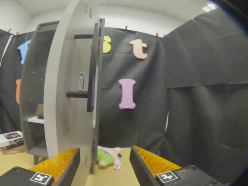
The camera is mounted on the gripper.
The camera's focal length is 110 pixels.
[request] Distance, the inner shelf seen at (35, 119) to the shoe cabinet seen at (38, 92)? Measure in inches.
[reply] 8.4
[request] Distance, pixel (137, 76) to pixel (129, 122)? Measure in inches.
[reply] 20.4
[request] Distance, pixel (171, 174) to pixel (107, 96)? Measure in inches.
[reply] 38.8
